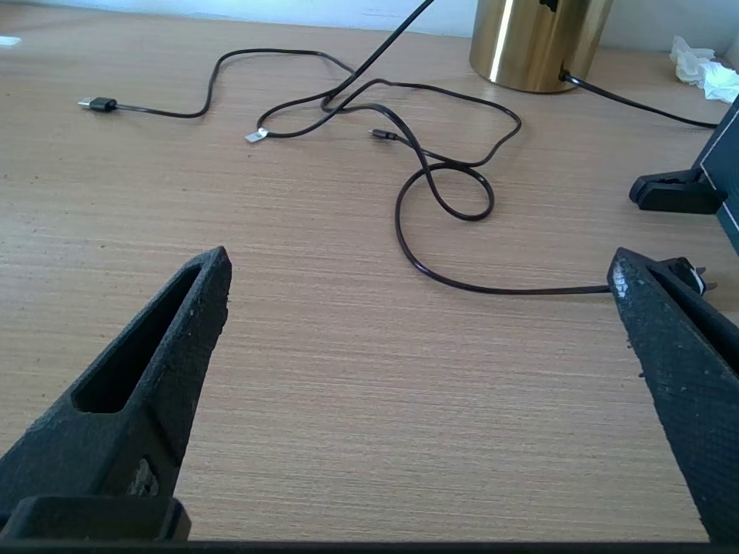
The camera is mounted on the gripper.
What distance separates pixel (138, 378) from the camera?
About 8.3 centimeters
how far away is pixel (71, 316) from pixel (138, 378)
About 24.9 centimeters
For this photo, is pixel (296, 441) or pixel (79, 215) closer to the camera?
Pixel (296, 441)
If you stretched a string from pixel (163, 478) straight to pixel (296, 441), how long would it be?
About 17.6 centimeters
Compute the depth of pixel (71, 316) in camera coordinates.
About 29.1 centimeters
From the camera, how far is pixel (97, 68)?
About 47.8 centimeters
